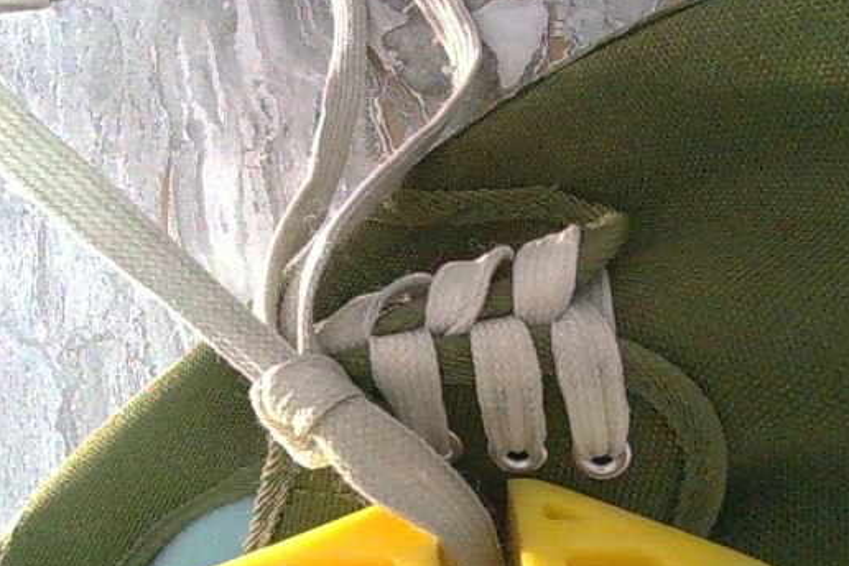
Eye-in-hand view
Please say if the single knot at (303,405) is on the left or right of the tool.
left
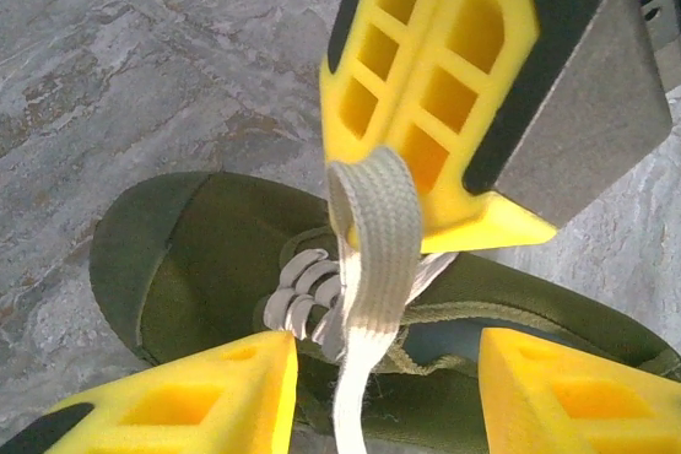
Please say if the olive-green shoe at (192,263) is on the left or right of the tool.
left
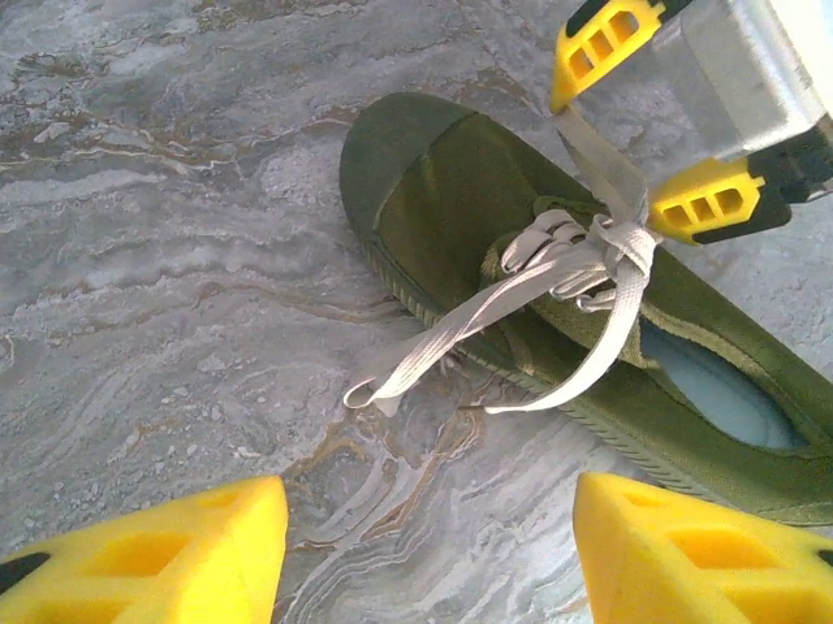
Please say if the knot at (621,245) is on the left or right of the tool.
right
